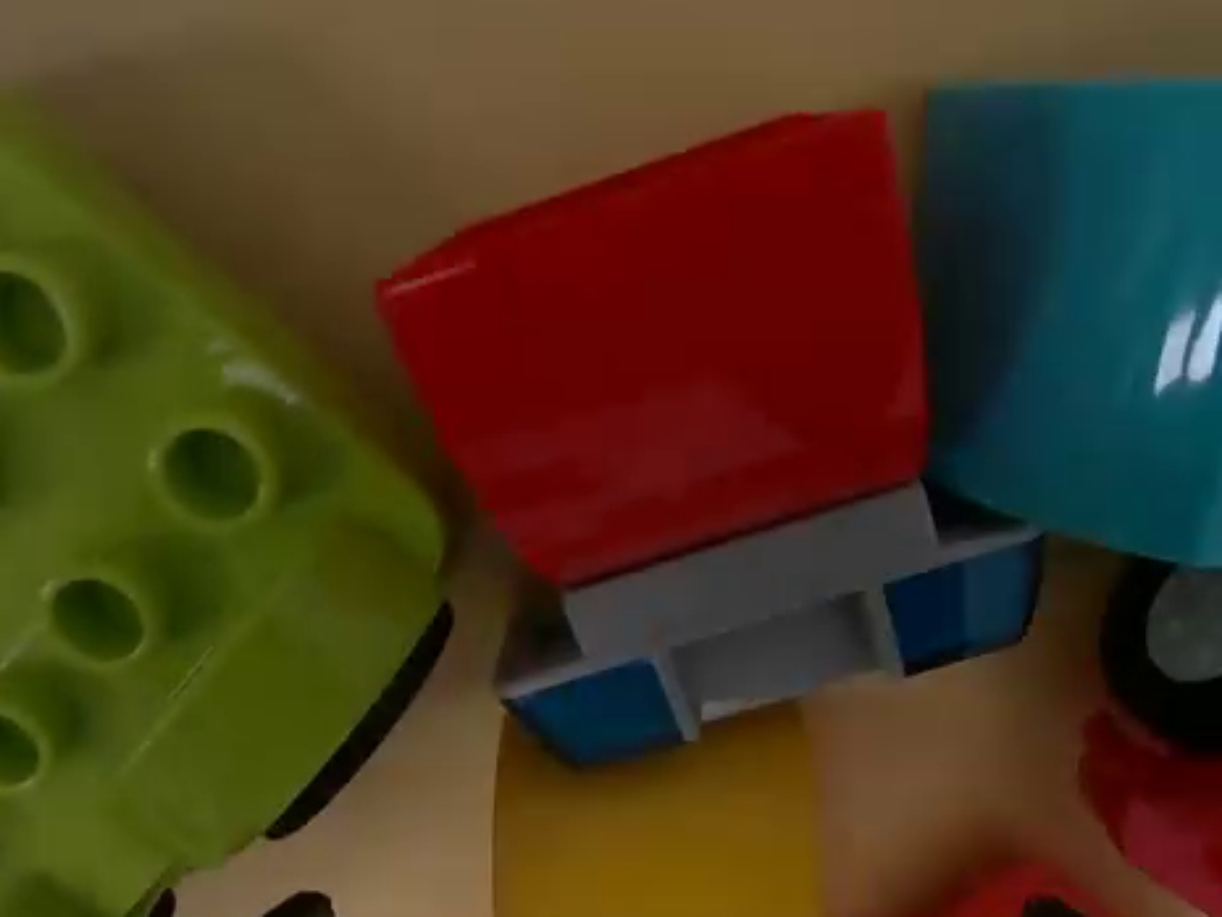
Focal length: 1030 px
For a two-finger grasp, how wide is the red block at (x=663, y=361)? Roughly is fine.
3cm
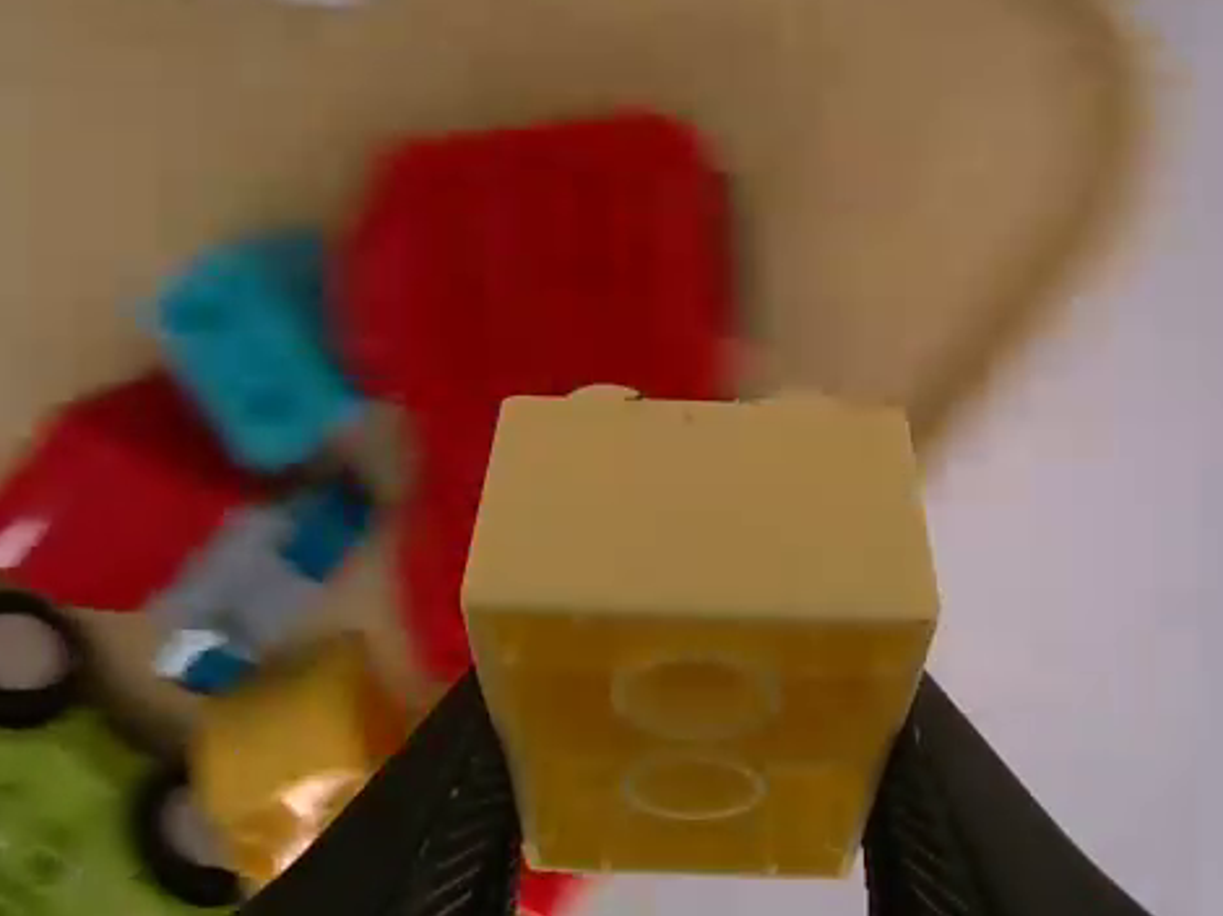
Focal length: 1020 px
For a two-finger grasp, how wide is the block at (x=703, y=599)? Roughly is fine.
3cm
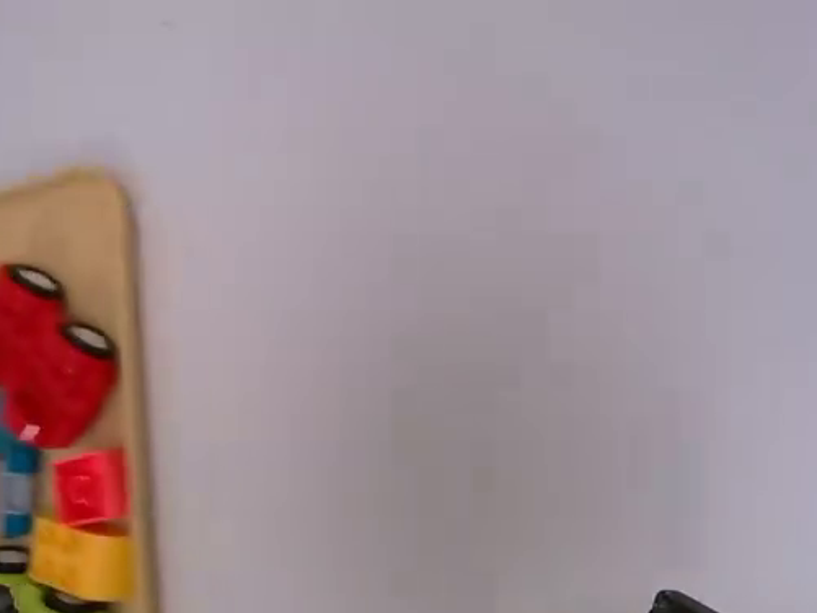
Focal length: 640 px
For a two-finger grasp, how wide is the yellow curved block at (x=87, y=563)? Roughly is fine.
3cm
